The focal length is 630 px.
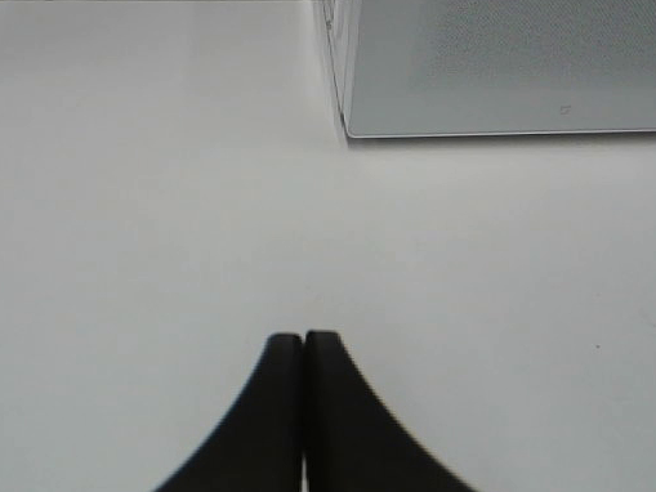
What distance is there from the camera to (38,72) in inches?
22.31

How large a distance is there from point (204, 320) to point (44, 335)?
10.0 centimetres

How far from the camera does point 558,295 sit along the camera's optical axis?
1.424ft

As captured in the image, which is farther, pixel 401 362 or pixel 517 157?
pixel 517 157

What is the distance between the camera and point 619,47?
0.45 meters

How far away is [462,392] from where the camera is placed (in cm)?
38.9

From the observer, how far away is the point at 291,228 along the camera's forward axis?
46.3 cm

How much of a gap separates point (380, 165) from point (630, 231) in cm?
18.6

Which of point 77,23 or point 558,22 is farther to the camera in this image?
point 77,23

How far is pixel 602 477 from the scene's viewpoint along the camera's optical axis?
1.187ft

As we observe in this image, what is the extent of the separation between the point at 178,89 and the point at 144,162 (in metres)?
0.10

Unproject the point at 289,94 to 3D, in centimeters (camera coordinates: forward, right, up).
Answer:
(55.8, -3.4, 13.5)

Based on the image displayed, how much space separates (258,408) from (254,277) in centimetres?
34.8

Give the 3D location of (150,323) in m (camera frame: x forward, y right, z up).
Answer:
(0.410, -0.115, -0.050)

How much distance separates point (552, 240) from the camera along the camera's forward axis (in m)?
0.46

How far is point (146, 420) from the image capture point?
370mm

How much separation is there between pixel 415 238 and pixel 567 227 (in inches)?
4.39

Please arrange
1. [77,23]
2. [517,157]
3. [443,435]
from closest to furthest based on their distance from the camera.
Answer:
[443,435]
[517,157]
[77,23]

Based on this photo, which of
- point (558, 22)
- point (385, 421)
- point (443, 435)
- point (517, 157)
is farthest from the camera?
point (517, 157)

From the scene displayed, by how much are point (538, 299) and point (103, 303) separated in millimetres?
287

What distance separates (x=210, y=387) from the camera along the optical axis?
1.262 ft

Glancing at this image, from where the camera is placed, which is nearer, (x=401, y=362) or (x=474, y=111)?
(x=401, y=362)

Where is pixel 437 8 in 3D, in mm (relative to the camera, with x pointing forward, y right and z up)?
(422, 73, 159)
